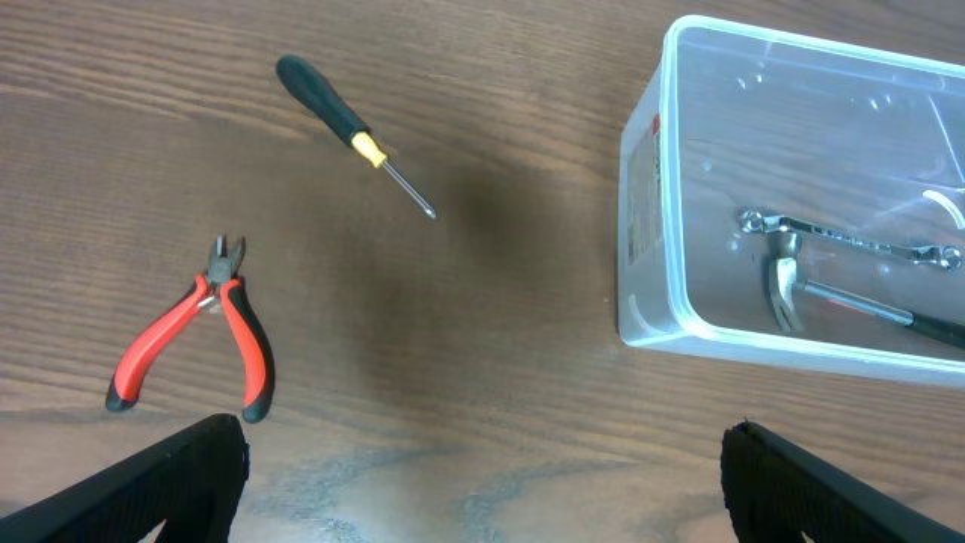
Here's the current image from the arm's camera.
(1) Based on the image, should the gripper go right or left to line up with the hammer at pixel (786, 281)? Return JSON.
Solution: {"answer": "right"}
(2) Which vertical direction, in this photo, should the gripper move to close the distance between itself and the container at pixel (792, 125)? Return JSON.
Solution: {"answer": "up"}
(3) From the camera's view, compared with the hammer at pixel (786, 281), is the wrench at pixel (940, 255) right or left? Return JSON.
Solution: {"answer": "right"}
